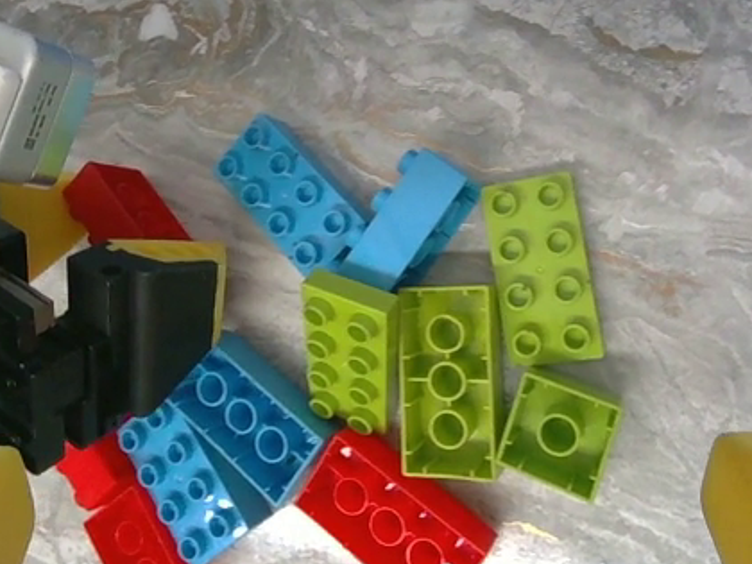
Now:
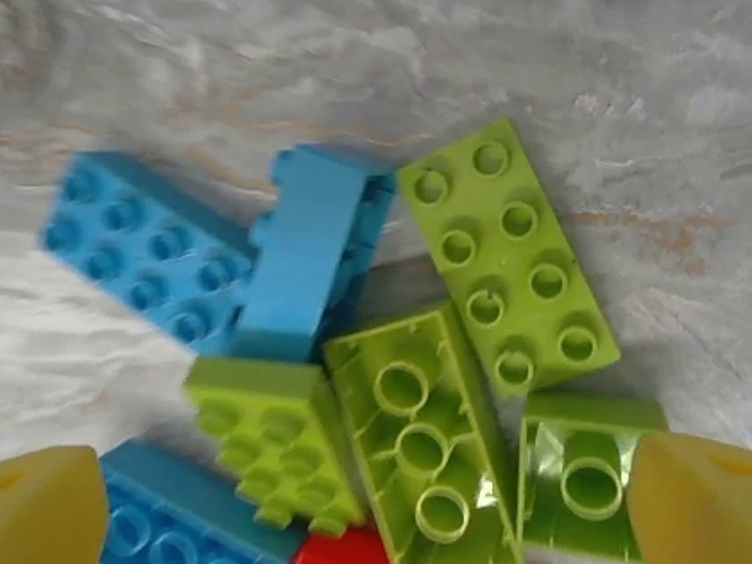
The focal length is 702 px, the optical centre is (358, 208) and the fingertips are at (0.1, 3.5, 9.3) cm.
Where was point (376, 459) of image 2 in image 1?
[411, 380]
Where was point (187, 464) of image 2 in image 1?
[264, 361]
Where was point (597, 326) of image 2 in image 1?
[592, 330]
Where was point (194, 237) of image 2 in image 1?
[327, 193]
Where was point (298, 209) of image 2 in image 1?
[411, 191]
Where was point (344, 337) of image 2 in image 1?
[415, 288]
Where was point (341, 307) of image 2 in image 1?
[416, 270]
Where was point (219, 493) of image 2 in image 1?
[284, 384]
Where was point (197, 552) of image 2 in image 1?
[257, 419]
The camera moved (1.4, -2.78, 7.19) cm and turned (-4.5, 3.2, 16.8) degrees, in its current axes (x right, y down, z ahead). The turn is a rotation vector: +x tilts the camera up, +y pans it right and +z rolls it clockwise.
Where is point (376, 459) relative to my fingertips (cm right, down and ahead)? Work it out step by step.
Same point in image 1: (411, 380)
Lens distortion: small
Without the rotation = (411, 380) rotated by (4.5, -3.2, -16.8) degrees = (410, 306)
Disparity in y = 306 - 459 = -153 px
Pixels from centre = 306 - 208 = 98 px
Depth = (focal length * move down - pixels from centre * move ahead) / disparity = (702 * (-2.78) - 98 * 7.19) / (-153) = (-1951.56 - 704.62) / (-153) = -2656.18 / (-153) = 17.4 cm
Right of the camera = (x - centre x) * depth / focal length = (376 - 358) * 17.4 / 702 = 0.4 cm
Down from the camera = (y - centre y) * depth / focal length = (459 - 208) * 17.4 / 702 = 6.2 cm
Offset = (right, down, depth) - fingertips = (0.4, 6.2, 17.4) - (0.1, 3.5, 9.3) = (0.3, 2.7, 8.1) cm
Would closing now pinch that exact spot? no
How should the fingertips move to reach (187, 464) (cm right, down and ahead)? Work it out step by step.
Same point in image 1: (264, 361)
Lens distortion: small
Without the rotation = (264, 361) rotated by (4.5, -3.2, -16.8) degrees = (266, 332)
Disparity in y = 332 - 464 = -132 px
Pixels from centre = 332 - 208 = 124 px
Depth = (focal length * move down - pixels from centre * move ahead) / disparity = (702 * (-2.78) - 124 * 7.19) / (-132) = (-1951.56 - 891.56) / (-132) = -2843.12 / (-132) = 21.5 cm
Right of the camera = (x - centre x) * depth / focal length = (187 - 358) * 21.5 / 702 = -5.2 cm
Down from the camera = (y - centre y) * depth / focal length = (464 - 208) * 21.5 / 702 = 7.8 cm
Offset = (right, down, depth) - fingertips = (-5.2, 7.8, 21.5) - (0.1, 3.5, 9.3) = (-5.3, 4.3, 12.2) cm
Would closing now pinch that exact spot? no
